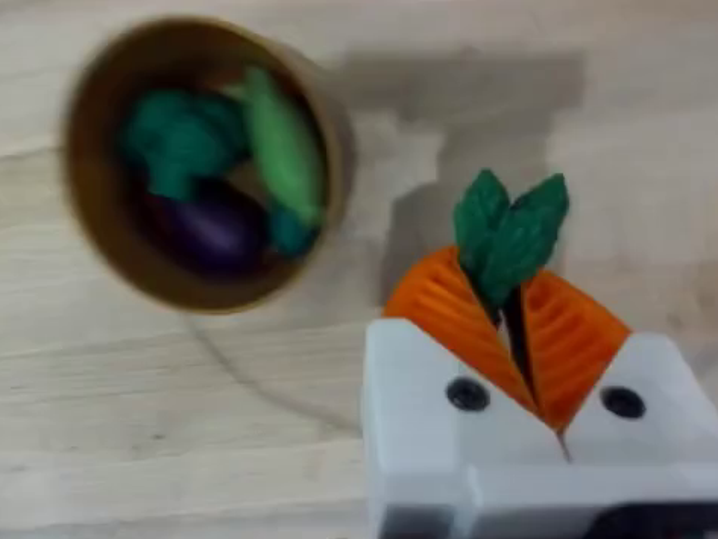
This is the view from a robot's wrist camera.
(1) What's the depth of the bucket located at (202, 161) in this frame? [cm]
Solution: 30 cm.
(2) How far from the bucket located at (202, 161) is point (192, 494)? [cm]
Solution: I get 24 cm.
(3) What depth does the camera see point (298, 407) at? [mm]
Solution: About 379 mm.
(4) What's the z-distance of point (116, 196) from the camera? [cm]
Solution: About 32 cm from the camera.
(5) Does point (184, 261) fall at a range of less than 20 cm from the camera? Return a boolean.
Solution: False
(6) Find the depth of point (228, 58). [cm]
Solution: I'd estimate 31 cm.
